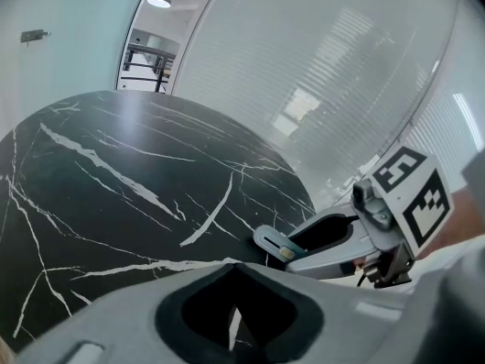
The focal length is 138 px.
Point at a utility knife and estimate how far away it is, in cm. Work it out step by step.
Location: (274, 240)
Edge pixels: (271, 255), (285, 236)
Span in pixels = √((285 − 271)² + (255 − 236)²) = 24 px
Physical span ≈ 3.0 cm
Depth = focal length × physical span ÷ span in pixels = 138 × 3.0 ÷ 24 = 17.2 cm
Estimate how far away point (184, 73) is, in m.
0.60
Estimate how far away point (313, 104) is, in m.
0.46
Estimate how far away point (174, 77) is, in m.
0.62
